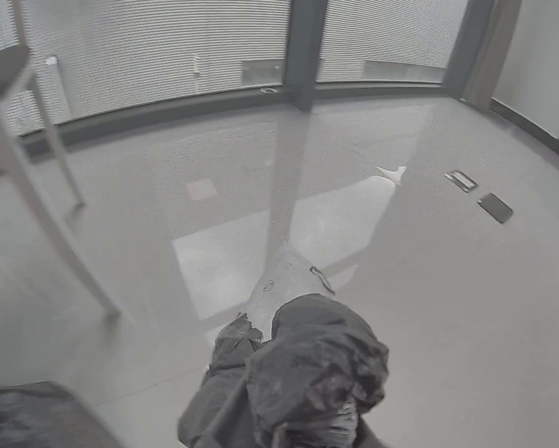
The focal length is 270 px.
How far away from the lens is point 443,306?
0.54 m

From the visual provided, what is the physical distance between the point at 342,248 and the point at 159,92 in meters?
0.91

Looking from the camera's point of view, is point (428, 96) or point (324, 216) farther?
point (428, 96)

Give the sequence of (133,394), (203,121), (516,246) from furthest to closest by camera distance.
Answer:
(203,121) → (516,246) → (133,394)

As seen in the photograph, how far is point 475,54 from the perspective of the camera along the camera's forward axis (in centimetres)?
146.5

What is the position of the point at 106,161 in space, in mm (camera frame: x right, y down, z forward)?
(-571, -200, 777)

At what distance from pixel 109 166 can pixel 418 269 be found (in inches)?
37.14

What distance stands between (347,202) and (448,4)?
169.4cm

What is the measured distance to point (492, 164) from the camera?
3.472 feet

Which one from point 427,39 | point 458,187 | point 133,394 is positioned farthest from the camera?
point 427,39

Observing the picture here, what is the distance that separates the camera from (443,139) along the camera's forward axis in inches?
45.54

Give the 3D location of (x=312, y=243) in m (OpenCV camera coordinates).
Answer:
(0.078, 0.047, 0.637)

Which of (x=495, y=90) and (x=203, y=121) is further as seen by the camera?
(x=495, y=90)

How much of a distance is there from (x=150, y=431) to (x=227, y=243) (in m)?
0.41

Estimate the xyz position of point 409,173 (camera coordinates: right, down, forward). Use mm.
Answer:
(472, -180, 899)

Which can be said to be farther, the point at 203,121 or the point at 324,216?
the point at 203,121

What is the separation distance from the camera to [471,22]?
1.35 m

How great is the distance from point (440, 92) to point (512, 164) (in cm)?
89.4

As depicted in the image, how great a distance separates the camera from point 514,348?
1.520 feet

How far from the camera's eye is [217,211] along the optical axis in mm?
681

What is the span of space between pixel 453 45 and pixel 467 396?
2189 mm

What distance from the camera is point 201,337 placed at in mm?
463

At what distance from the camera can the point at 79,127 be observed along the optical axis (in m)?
0.80
